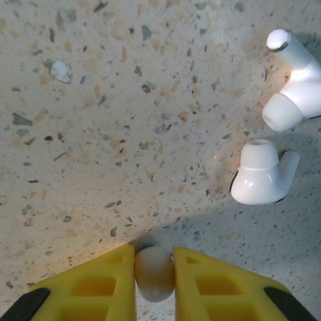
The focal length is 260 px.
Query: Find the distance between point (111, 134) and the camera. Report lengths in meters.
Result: Roughly 0.067 meters.
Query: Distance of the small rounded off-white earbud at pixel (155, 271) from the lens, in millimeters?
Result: Roughly 85 millimeters.
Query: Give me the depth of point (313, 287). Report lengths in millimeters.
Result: Roughly 223 millimeters.
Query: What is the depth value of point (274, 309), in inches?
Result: Roughly 2.2 inches.
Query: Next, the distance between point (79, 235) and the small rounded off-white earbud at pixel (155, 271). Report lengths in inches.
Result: Roughly 1.1 inches.
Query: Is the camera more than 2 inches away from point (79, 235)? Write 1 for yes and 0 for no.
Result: 1
